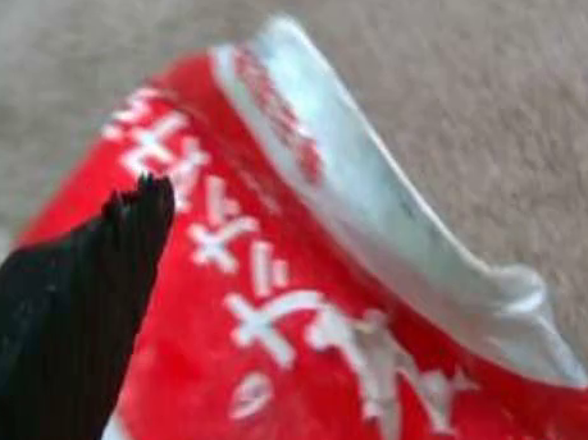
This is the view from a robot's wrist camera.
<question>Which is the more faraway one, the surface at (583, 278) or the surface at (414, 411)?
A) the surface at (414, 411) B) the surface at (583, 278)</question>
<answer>B)</answer>
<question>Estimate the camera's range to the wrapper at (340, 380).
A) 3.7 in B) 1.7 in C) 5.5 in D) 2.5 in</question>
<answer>C)</answer>
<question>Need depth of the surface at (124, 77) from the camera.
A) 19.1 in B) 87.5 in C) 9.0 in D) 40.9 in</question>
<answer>C)</answer>
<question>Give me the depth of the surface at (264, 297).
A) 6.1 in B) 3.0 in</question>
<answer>A)</answer>
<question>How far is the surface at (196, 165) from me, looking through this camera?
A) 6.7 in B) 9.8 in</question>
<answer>A)</answer>
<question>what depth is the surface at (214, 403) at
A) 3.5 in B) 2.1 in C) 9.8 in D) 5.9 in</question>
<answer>D)</answer>
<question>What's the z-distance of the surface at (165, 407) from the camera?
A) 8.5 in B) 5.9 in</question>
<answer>B)</answer>
